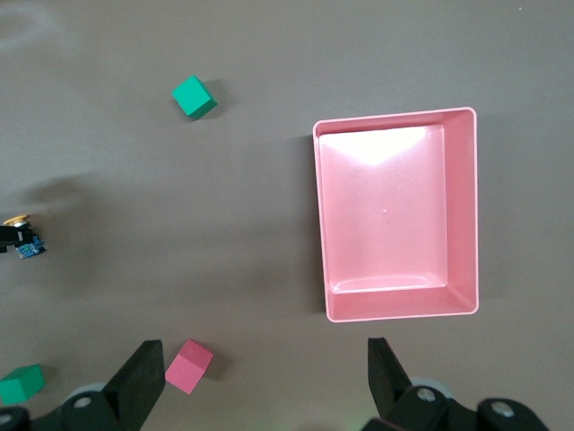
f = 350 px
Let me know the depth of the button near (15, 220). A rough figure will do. 65 cm
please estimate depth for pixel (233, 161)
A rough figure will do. 63 cm
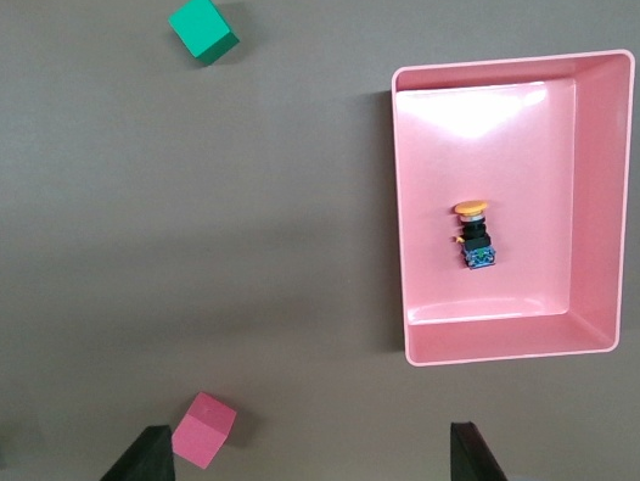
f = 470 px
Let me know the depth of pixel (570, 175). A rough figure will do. 57 cm
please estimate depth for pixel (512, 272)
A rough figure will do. 60 cm
